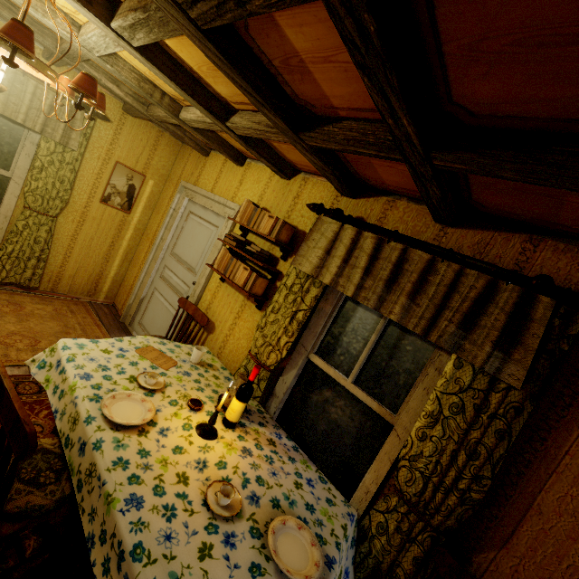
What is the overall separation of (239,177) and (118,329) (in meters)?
2.82

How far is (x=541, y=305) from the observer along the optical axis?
1.47 meters

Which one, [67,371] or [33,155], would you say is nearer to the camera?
[67,371]

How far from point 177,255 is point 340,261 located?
273 cm

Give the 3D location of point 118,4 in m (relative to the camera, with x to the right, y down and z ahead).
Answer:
(-0.95, -1.58, 1.61)

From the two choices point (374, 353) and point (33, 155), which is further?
point (33, 155)

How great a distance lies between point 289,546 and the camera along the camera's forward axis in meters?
1.39

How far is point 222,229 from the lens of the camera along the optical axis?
11.5 feet

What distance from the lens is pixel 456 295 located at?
5.56 feet

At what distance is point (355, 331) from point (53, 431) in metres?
2.32

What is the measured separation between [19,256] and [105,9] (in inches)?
135

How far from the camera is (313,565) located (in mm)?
1351

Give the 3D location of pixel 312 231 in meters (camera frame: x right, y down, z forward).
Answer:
(0.19, -0.49, 2.42)

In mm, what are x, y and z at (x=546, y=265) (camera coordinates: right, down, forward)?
(1471, -137, 1654)

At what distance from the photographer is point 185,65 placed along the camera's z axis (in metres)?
1.93

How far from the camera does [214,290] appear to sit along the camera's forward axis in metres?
3.36

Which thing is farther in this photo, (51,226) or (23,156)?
(51,226)

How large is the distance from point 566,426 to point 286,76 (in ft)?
7.52

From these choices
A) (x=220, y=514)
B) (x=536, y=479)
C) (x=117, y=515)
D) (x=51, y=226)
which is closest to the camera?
(x=117, y=515)

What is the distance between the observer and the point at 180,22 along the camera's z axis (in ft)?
4.08

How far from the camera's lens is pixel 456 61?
933 millimetres

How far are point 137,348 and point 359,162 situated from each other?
225cm

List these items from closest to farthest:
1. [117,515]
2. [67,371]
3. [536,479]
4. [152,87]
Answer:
[117,515]
[536,479]
[67,371]
[152,87]
